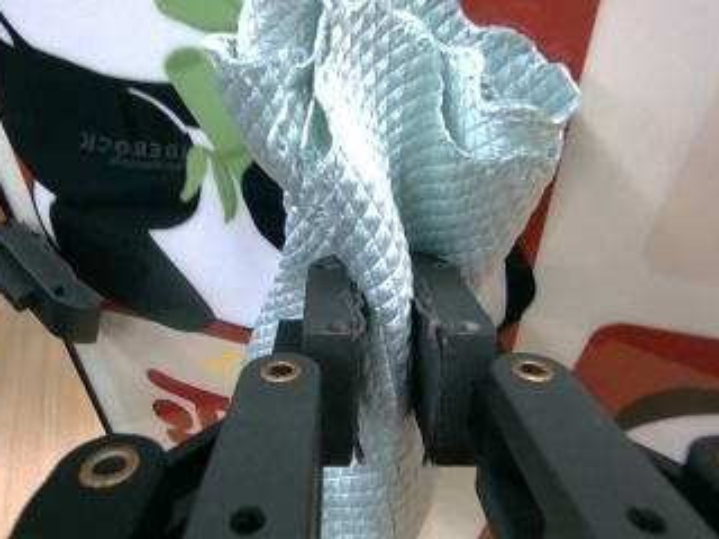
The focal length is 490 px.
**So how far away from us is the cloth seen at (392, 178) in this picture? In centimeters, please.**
8.7cm

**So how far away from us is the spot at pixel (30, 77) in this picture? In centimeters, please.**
11.3cm

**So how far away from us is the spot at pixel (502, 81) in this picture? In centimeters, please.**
7.4cm

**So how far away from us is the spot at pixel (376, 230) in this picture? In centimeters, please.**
8.2cm

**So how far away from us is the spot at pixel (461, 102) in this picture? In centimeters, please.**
7.7cm

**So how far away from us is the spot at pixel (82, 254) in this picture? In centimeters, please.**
14.0cm

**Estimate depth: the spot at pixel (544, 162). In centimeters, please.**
7.3cm

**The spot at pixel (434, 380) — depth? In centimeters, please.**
7.6cm

